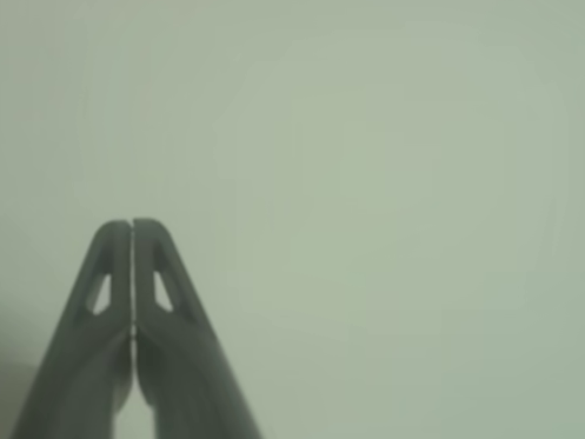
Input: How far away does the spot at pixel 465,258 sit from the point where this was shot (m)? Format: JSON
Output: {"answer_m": 0.780}
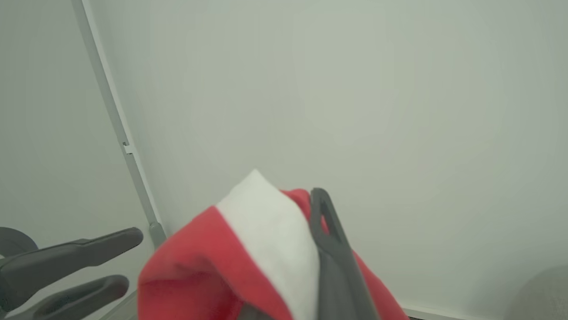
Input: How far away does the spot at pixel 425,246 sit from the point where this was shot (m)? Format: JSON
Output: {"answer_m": 0.582}
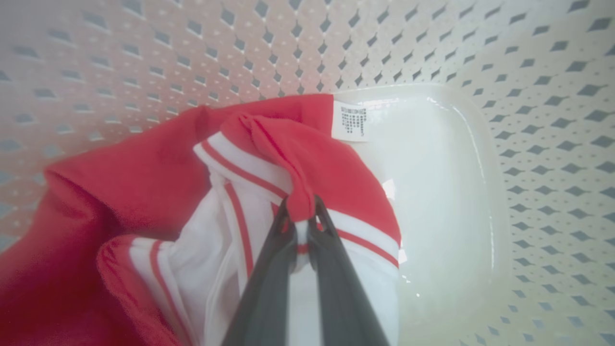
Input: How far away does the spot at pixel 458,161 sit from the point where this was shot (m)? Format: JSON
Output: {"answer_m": 0.160}
